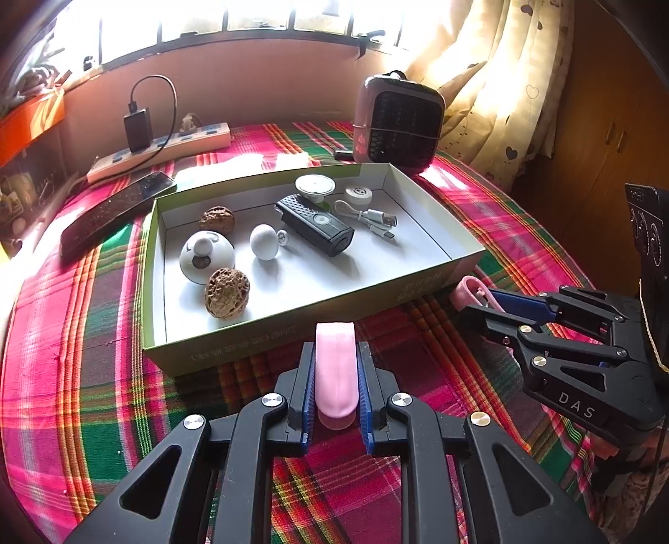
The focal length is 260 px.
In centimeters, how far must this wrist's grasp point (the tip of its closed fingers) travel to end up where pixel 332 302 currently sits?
2.5

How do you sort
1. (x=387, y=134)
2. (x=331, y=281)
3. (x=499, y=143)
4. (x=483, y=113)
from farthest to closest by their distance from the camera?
1. (x=499, y=143)
2. (x=483, y=113)
3. (x=387, y=134)
4. (x=331, y=281)

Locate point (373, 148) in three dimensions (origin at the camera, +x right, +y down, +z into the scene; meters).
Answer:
(0.048, -0.167, 0.285)

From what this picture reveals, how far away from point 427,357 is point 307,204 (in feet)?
0.485

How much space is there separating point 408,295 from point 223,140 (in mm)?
352

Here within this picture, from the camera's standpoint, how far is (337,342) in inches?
4.33

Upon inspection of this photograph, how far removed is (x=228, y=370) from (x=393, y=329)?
0.105 m

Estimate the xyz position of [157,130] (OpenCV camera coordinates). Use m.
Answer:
(-0.364, -0.315, 0.364)

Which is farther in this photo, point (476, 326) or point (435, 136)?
point (435, 136)

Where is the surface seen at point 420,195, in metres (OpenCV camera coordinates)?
(0.084, -0.087, 0.232)

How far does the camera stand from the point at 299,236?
0.209m

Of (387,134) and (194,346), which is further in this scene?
(387,134)

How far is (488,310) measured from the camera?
0.134 m

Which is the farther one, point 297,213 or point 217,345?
point 297,213

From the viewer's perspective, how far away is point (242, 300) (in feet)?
0.472

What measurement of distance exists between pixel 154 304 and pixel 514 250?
0.352 meters

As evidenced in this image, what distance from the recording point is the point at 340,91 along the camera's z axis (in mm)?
473

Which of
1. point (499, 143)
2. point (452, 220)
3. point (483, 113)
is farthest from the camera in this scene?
point (499, 143)

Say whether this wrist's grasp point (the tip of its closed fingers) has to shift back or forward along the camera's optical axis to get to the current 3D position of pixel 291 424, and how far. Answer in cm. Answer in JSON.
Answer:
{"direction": "back", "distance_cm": 6.1}

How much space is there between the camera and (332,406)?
0.303ft

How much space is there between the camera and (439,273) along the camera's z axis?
6.55 inches

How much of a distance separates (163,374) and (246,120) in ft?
1.723

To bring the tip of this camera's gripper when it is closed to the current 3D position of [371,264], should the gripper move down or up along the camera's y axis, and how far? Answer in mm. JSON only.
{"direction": "up", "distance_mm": 51}

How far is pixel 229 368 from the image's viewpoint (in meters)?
0.133

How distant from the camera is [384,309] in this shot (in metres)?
0.171

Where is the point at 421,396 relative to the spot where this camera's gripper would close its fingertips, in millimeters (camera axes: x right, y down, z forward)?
(52, 32, 6)

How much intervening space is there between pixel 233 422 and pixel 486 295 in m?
0.163
